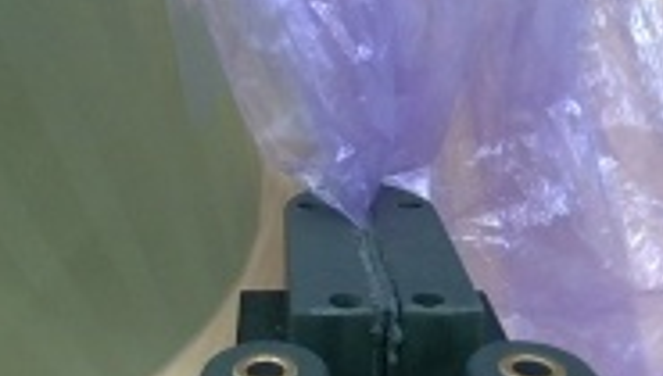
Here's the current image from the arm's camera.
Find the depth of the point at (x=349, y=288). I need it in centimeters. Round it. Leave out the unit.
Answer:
9
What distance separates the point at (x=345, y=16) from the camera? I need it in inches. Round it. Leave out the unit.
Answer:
5
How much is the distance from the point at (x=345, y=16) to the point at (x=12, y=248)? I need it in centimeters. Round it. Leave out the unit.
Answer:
9
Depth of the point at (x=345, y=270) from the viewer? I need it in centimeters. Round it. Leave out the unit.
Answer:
9
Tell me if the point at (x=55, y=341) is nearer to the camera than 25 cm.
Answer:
yep
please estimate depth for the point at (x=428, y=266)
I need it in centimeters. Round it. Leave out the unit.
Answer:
9
